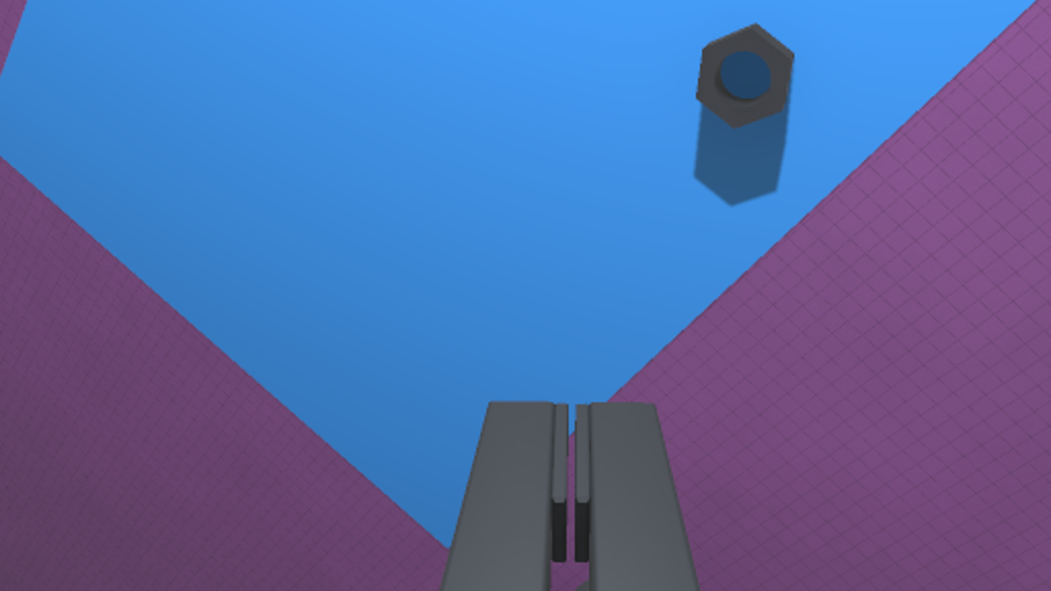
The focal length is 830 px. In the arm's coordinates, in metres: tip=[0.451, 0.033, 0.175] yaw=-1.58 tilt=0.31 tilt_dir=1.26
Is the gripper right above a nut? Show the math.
Nut: pixel (729, 101)
Spot straight below the gripper: (767, 76)
Offset right in the picture ~ -0.012 m
Offset up in the picture ~ -0.008 m
Picture right, in the arm's axes = (cos(yaw), sin(yaw)) = (cos(-1.58), sin(-1.58)) = (-0.009, -1.000)
Picture up, in the arm's axes = (-sin(yaw), cos(yaw)) = (1.000, -0.009)
Move = offset right * picture right + offset up * picture up = -0.012 * (-0.009, -1.000) + (-0.008) * (1.000, -0.009) = (-0.008, 0.012) m
New position = tip + move = (0.451, 0.033) + (-0.008, 0.012) = (0.443, 0.045) m
Length of the move = sqrt((-0.008)**2 + 0.012**2) = 0.014 m
Lined up (within 0.02 m)? 0.014 < 0.02, so yes
